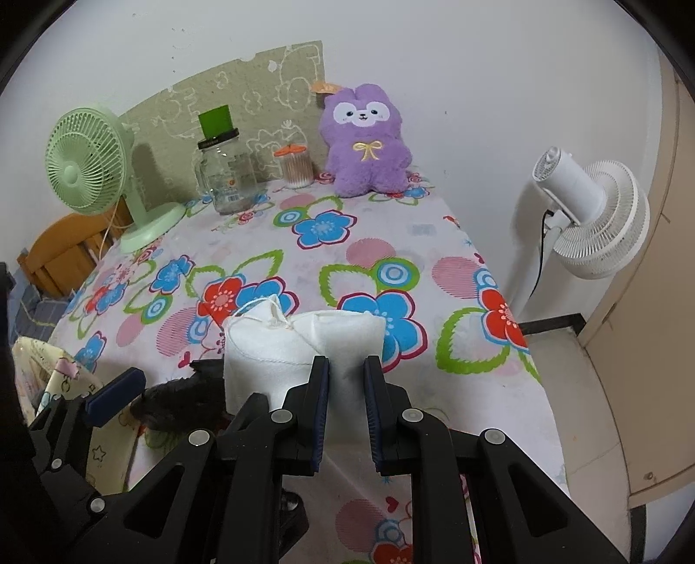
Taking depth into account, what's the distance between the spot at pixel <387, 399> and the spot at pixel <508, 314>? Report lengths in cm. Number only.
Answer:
18.7
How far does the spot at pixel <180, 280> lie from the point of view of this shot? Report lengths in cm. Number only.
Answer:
30.4
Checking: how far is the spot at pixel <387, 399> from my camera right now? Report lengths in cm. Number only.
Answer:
8.5
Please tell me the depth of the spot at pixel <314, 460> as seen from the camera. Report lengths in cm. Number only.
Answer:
6.5
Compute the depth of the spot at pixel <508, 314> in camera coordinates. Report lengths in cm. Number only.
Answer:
21.2
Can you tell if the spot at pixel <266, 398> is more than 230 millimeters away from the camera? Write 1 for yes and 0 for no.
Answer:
0
